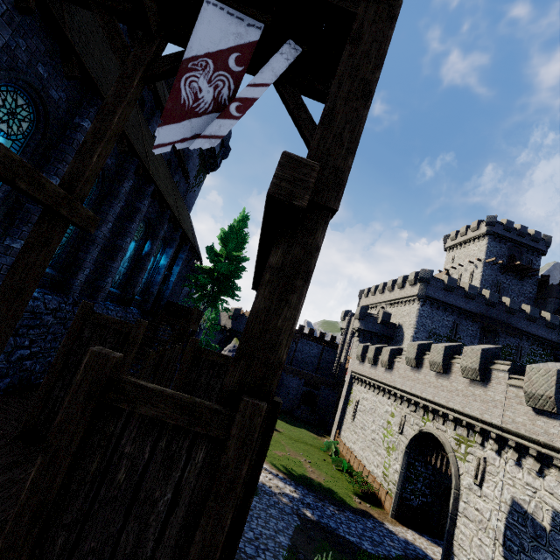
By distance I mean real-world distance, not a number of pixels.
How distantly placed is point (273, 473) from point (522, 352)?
36.5m

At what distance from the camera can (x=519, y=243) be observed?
150ft

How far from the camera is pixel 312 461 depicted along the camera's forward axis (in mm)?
24750

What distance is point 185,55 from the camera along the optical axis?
4.93 m

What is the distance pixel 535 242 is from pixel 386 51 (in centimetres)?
6010

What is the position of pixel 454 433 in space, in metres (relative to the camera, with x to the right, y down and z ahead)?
(10.59, 9.31, 16.98)

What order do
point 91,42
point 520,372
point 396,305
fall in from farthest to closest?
point 396,305 → point 520,372 → point 91,42

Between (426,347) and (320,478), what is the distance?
1314 cm

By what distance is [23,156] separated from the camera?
279 inches

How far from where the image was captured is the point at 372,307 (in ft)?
162

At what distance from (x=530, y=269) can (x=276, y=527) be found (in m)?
50.9

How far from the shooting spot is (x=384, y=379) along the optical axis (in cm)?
2573

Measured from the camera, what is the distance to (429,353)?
20969mm

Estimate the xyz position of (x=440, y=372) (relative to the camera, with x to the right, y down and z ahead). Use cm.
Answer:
(1078, 620, 1880)

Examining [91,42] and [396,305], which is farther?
[396,305]

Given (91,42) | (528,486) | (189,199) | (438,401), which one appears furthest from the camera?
(189,199)

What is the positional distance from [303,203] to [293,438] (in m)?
31.9

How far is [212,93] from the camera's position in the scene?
16.4ft

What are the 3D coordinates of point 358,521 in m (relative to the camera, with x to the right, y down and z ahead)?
(4.92, 15.13, 17.58)

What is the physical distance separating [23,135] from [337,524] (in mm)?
22509

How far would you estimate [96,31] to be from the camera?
30.0 ft

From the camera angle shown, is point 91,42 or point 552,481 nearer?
point 91,42

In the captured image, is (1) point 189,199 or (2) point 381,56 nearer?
(2) point 381,56
